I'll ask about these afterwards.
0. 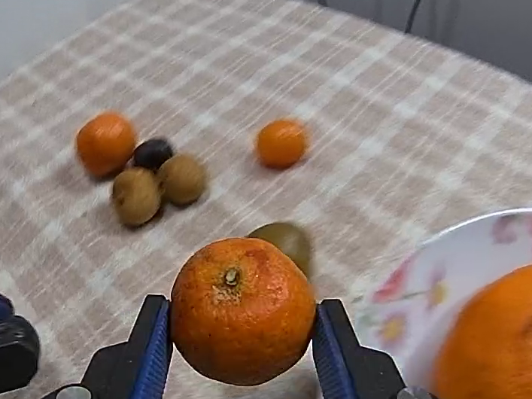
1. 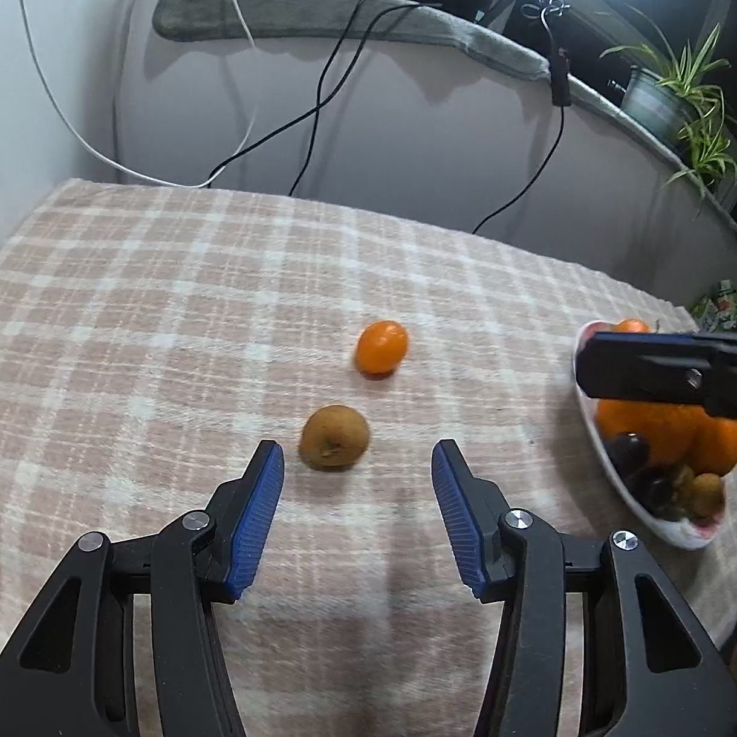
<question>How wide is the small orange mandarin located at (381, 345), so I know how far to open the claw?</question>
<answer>2.5 cm.</answer>
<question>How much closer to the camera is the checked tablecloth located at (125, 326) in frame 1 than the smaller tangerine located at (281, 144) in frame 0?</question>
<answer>8.1 cm.</answer>
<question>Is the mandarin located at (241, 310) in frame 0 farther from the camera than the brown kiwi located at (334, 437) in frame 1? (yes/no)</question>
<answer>No.</answer>
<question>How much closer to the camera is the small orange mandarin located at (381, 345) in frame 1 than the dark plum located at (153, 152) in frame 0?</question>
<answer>7.5 cm.</answer>
